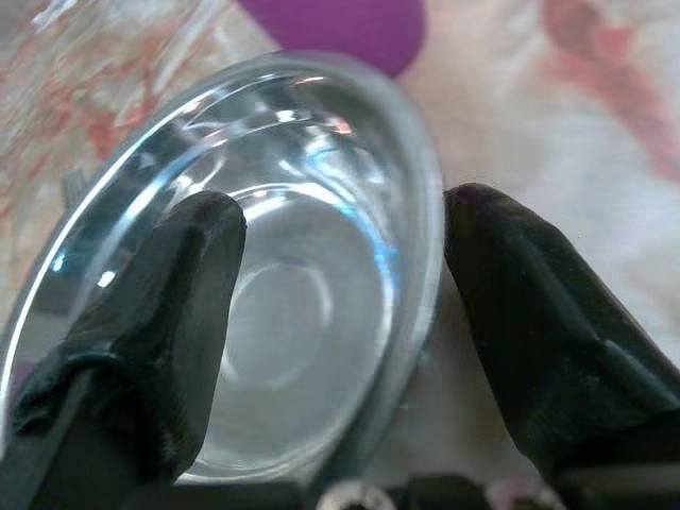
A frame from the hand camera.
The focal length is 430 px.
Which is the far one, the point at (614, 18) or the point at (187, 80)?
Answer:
point at (187, 80)
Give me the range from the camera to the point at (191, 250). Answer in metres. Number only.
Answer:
0.068
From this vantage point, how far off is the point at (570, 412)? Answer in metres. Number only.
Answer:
0.059
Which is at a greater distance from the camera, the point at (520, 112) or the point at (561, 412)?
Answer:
point at (520, 112)
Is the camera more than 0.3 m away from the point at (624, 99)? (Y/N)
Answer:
N
